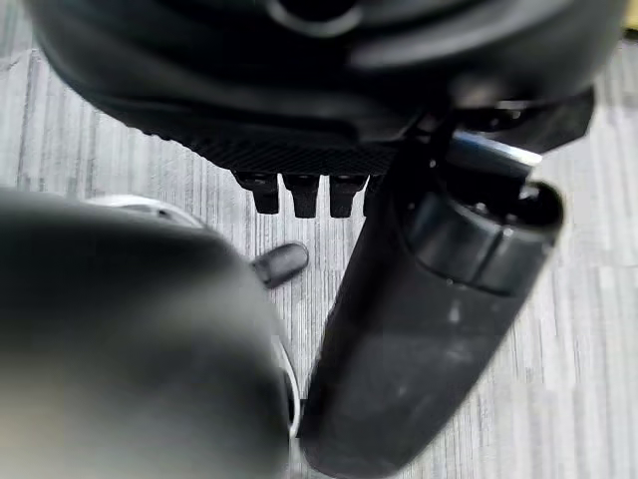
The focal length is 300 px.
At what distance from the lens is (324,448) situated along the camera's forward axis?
0.082 meters

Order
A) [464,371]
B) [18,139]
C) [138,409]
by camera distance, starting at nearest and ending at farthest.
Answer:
[464,371] → [138,409] → [18,139]

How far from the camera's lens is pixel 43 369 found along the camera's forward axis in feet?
0.249

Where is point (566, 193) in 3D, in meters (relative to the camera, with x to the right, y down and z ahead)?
(0.578, -0.148, 0.760)

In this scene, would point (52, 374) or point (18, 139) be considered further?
point (18, 139)

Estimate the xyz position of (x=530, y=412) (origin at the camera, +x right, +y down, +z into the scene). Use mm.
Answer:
(440, 360, 685)

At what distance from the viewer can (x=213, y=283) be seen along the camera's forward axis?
0.401 feet

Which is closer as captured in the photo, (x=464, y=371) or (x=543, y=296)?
(x=464, y=371)

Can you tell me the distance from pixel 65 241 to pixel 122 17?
5.5 centimetres

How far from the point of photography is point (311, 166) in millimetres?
83

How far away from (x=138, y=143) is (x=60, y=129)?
0.142 metres

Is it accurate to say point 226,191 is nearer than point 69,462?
No

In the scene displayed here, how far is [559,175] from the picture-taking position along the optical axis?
2.496ft

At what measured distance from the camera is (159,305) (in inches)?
3.38

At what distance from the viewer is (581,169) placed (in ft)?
2.542

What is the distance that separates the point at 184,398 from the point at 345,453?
0.044 m

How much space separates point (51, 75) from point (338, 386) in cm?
84.1

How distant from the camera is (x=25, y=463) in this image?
0.207 feet

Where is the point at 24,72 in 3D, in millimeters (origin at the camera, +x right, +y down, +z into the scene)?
(-603, -349, 571)

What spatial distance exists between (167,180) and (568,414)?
1013mm

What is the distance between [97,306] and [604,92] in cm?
117.0

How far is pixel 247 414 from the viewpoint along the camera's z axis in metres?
0.094

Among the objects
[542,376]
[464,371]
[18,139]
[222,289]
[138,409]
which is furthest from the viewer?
[542,376]
